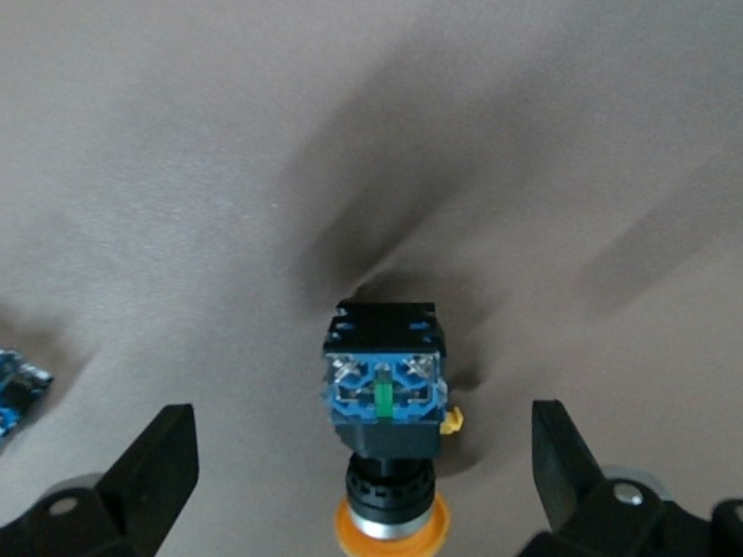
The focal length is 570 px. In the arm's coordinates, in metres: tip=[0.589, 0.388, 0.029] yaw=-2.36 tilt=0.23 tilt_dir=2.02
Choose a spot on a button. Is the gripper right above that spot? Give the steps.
Button: at (386, 417)
Where the gripper would land: (365, 410)
Gap right in the picture ≈ 0.006 m
Gap up in the picture ≈ -0.003 m
Picture right, in the arm's axes = (cos(yaw), sin(yaw)) = (cos(-2.36), sin(-2.36)) = (-0.710, -0.704)
Picture up, in the arm's axes = (-sin(yaw), cos(yaw)) = (0.704, -0.710)
Move = gap right · picture right + gap up · picture up = 0.006 · (-0.710, -0.704) + (-0.003) · (0.704, -0.710) = (-0.006, -0.002) m
Target = tip + move = (0.589, 0.388) + (-0.006, -0.002) = (0.583, 0.386) m
Length of the move = √((-0.006)² + (-0.002)²) = 0.006 m
Lined up (within 0.02 m)? 0.006 < 0.02, so yes
